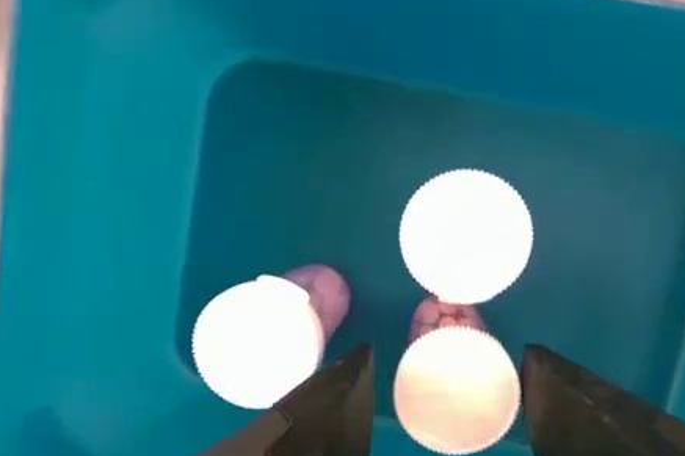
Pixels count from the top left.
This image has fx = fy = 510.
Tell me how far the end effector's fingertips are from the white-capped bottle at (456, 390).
Estimated at 0.009m.
